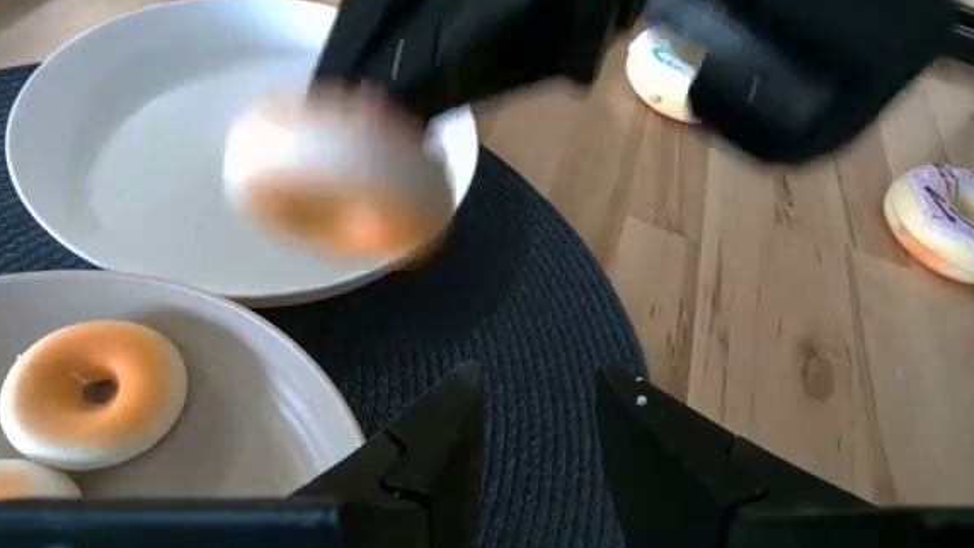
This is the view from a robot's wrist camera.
If the pale glazed donut at x=94, y=387 slid a bit rightward in the camera's view, would the room between it and the gripper become smaller or larger? smaller
With image rows numbered from the top starting at zero, is the row number of the small yellow donut at x=4, y=479 smaller than that of the pale glazed donut at x=94, y=387? no
If objects in the photo were listed from top to bottom, which of the pale glazed donut at x=94, y=387 or the small yellow donut at x=4, y=479 would come later? the small yellow donut
Suppose the small yellow donut at x=4, y=479 is slid to the left in the camera's view while the gripper stays still. Relative to the gripper, is the small yellow donut at x=4, y=479 moving away from it or toward it? away from it
